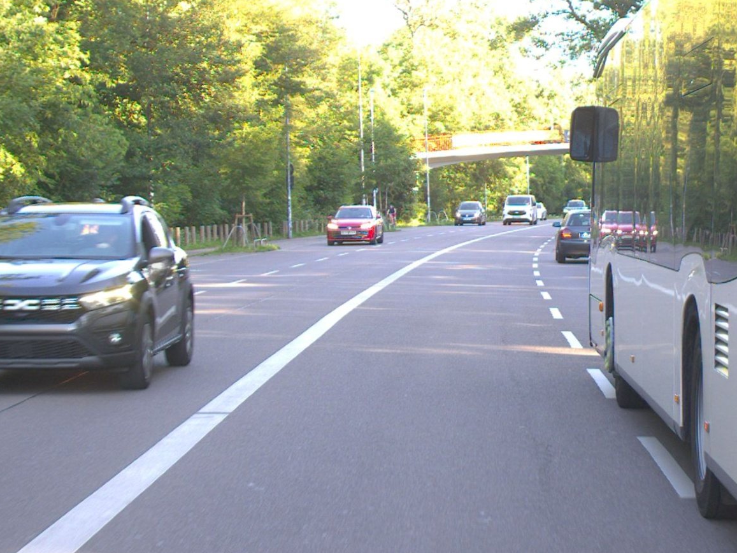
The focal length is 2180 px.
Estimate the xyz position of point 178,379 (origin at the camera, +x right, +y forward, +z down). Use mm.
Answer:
(-1619, 18702, 872)

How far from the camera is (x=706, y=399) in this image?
1077 centimetres

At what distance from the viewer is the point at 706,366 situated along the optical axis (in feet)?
35.7

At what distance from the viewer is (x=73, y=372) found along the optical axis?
59.0 ft

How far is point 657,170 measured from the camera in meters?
14.0

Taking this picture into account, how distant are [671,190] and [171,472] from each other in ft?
11.3

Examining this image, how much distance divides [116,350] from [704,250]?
792 cm

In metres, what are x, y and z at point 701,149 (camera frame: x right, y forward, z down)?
(1.74, 11.38, -0.66)

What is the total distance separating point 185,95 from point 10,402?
5047cm

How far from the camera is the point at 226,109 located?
71.7 meters

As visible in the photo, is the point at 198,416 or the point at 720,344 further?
the point at 198,416

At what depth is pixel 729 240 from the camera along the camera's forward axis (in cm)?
993

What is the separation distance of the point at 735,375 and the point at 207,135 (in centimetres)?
6015

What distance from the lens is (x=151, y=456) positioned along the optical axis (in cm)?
1375

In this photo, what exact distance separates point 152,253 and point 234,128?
49119 millimetres

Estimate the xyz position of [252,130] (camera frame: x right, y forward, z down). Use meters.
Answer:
(-3.69, 69.58, -4.61)

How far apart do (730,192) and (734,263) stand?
45cm

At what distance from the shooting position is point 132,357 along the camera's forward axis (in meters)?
18.0

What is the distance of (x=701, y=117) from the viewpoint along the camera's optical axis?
11313mm

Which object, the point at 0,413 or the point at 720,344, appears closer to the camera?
the point at 720,344
